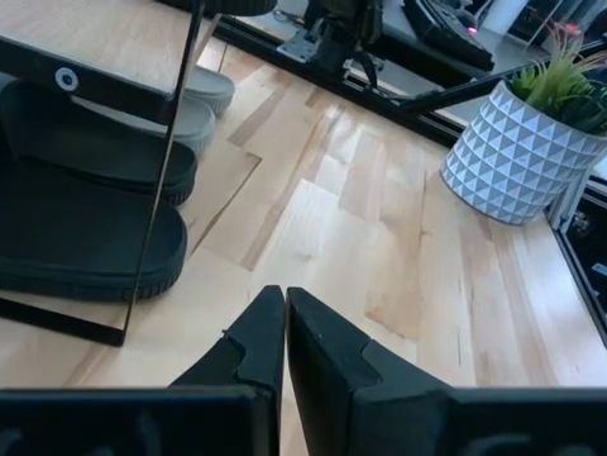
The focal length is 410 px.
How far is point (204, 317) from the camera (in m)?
0.272
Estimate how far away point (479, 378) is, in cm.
32.6
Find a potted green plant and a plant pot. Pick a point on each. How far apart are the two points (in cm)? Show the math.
Potted green plant: pixel (535, 138), depth ≈ 46.3 cm
Plant pot: pixel (517, 157), depth ≈ 48.2 cm
Gap in the image plane ≈ 2.0 cm
Depth gap = 48.2 - 46.3 = 1.9 cm
Total distance = √(gap in the image plane² + depth gap²) = √(2.0² + 1.9²) = 2.8 cm
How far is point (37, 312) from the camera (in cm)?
23.1
